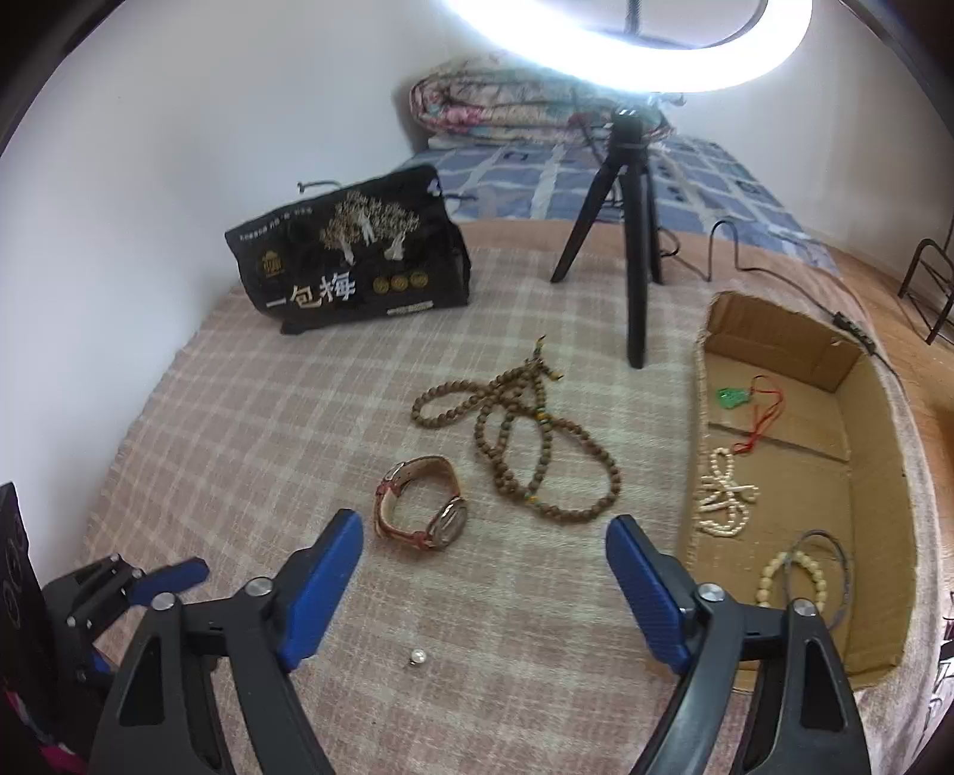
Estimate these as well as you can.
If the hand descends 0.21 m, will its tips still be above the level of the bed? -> No.
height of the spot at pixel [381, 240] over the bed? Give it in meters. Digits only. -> 0.083
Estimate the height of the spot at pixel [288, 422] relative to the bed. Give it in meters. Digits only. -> 0.000
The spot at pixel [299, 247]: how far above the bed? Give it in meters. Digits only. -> 0.097
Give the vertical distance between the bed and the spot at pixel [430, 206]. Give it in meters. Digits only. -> 0.107
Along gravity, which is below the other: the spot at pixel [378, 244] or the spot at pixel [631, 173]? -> spot at pixel [378, 244]
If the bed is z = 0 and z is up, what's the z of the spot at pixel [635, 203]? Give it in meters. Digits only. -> 0.115
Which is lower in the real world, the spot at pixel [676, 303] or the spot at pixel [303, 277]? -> spot at pixel [676, 303]
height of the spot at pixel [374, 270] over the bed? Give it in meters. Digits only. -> 0.055
